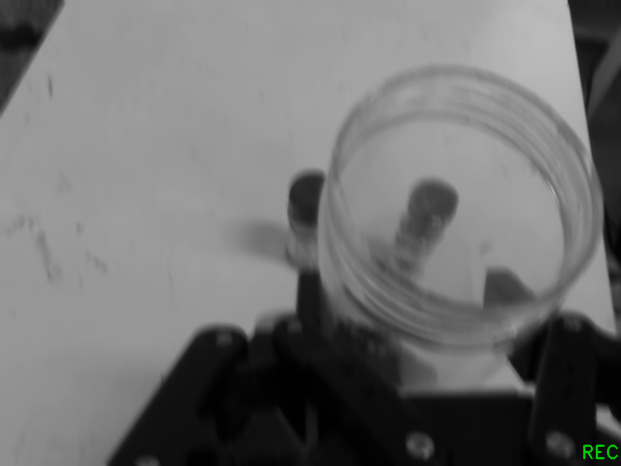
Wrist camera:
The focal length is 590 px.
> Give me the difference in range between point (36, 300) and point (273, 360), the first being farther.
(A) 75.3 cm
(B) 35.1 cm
(B) 35.1 cm
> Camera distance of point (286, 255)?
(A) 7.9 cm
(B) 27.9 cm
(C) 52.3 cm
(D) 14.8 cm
(C) 52.3 cm
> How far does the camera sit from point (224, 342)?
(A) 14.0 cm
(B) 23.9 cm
(A) 14.0 cm
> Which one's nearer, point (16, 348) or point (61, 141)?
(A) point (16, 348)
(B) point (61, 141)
(A) point (16, 348)
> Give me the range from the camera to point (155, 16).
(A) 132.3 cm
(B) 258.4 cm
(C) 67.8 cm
(C) 67.8 cm
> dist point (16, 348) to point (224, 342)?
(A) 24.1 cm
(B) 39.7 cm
(B) 39.7 cm
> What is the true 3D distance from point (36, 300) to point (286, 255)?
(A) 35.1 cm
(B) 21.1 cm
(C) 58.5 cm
(B) 21.1 cm
